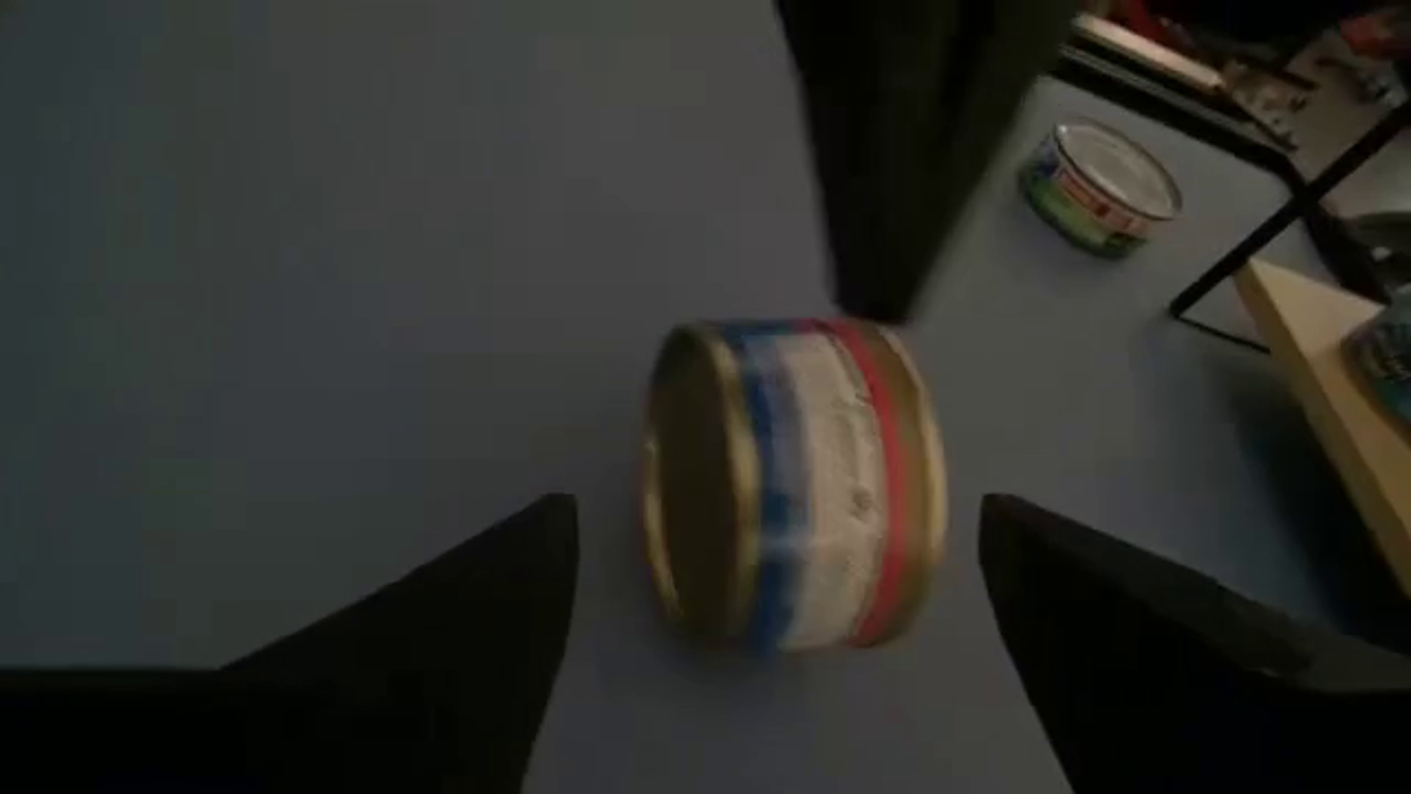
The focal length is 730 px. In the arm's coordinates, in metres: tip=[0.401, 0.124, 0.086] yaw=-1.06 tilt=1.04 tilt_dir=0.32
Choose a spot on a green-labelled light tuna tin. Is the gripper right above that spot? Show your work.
Green-labelled light tuna tin: pixel (1099, 188)
Going straight down, the gripper lands at: (631, 694)
Gap right in the image ~ 0.225 m
Gap up in the image ~ 0.266 m
Image right, in the arm's axes = (cos(yaw), sin(yaw)) = (cos(-1.06), sin(-1.06)) = (0.489, -0.872)
Image up, in the arm's axes = (-sin(yaw), cos(yaw)) = (0.872, 0.489)
Move = gap right * image right + gap up * image up = 0.225 * (0.489, -0.872) + 0.266 * (0.872, 0.489) = (0.342, -0.066) m
New position = tip + move = (0.401, 0.124) + (0.342, -0.066) = (0.743, 0.058) m
Length of the move = sqrt(0.342**2 + (-0.066)**2) = 0.348 m
Lined up (within 0.02 m)? 0.348 >= 0.02, so no
